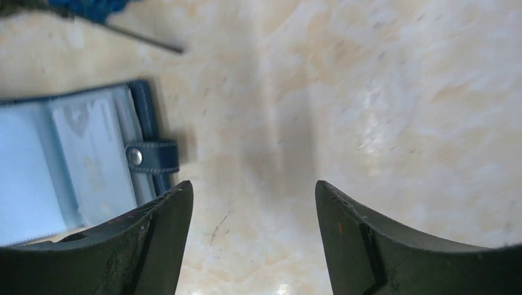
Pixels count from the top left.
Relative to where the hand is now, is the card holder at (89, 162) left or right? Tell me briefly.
Going by the photo, left.
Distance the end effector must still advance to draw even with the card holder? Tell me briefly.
Approximately 0.032 m.
